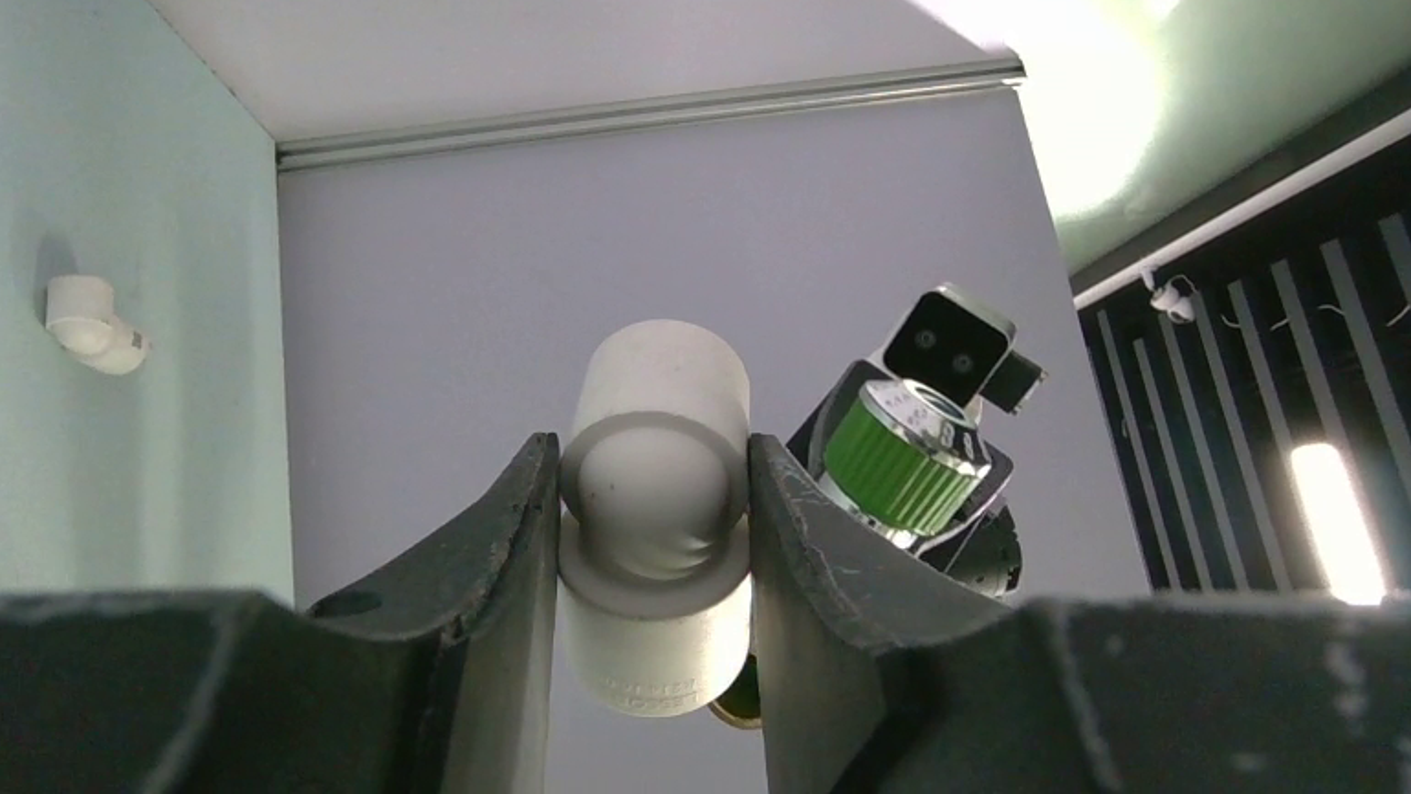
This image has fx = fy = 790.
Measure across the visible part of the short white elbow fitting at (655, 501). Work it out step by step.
Real span ≈ 7.1 cm
Endpoints: (655, 321), (655, 716)
Span in pixels = 716 - 321 = 395 px
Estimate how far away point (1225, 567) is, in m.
2.315
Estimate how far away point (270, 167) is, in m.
0.870
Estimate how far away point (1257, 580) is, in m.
2.196
